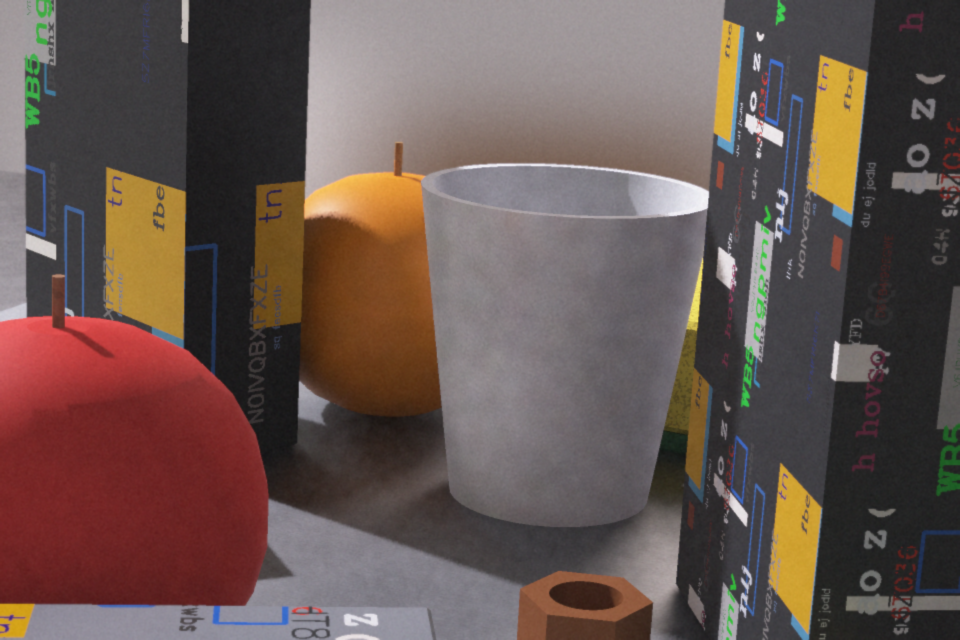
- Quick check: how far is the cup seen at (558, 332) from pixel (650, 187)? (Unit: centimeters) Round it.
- 7 cm.
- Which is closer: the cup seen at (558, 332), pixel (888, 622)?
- Pixel (888, 622).
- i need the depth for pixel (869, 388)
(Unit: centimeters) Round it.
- 35 cm.
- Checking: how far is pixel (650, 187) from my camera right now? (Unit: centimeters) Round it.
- 53 cm.
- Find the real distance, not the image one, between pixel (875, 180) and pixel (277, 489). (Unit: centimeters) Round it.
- 23 cm.
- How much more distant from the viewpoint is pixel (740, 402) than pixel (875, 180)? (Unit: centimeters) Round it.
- 7 cm.
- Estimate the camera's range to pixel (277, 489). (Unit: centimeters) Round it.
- 51 cm.
